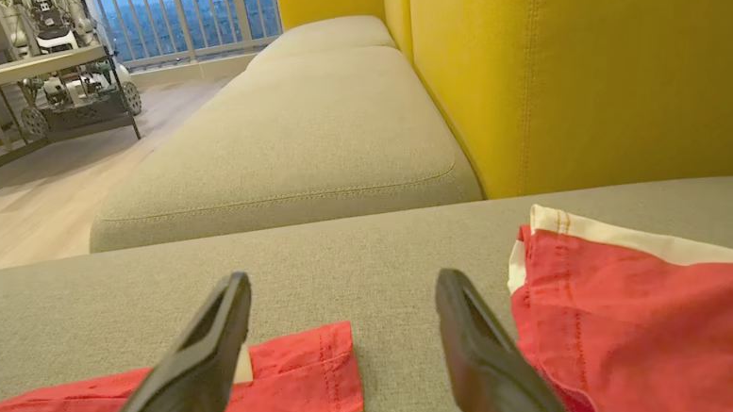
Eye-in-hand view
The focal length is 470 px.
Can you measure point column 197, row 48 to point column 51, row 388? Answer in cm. 326.5
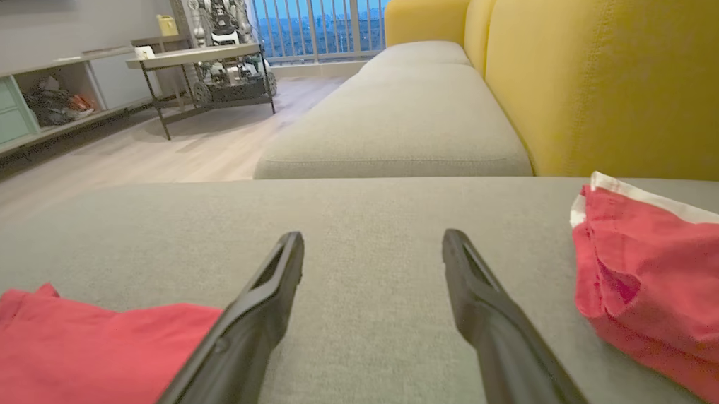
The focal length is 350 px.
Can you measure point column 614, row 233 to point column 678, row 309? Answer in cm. 6.2
